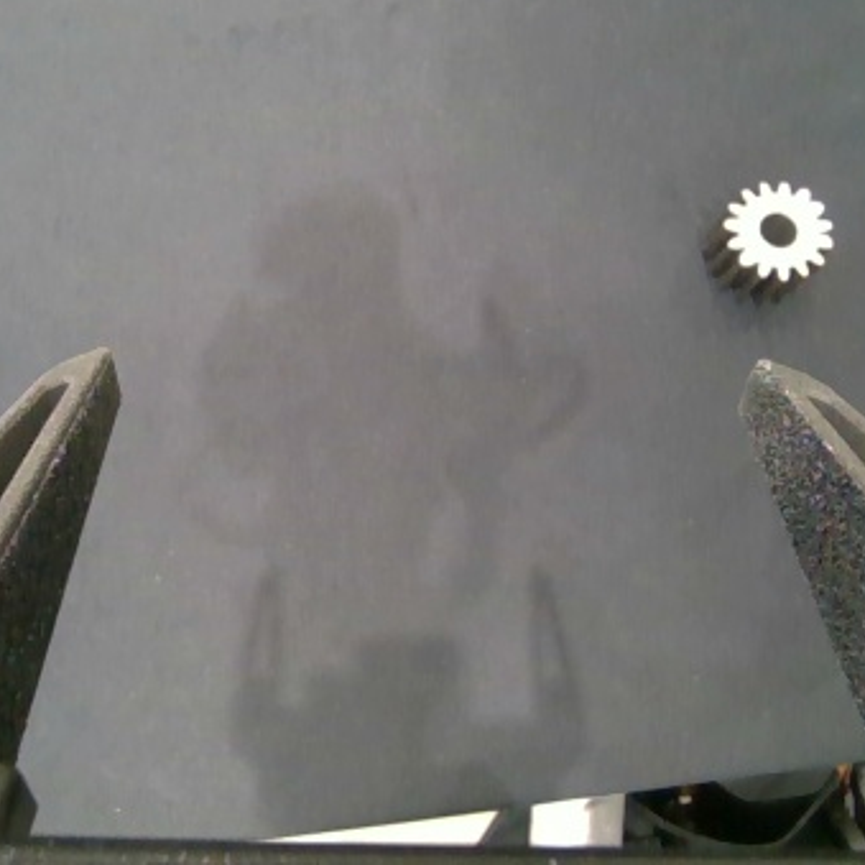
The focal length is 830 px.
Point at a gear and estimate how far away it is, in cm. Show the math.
Pixel: (774, 241)
Edge pixels: (727, 284), (813, 198)
Size in the image = √((813 - 727)² + (284 - 198)²) = 122 px
Physical size ≈ 4.6 cm
Distance from the camera = focal length · physical size / size in the image = 830 · 4.6 / 122 = 31.3 cm
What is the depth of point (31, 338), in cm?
35.2
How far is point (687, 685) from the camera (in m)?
0.313
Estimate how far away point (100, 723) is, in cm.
31.7
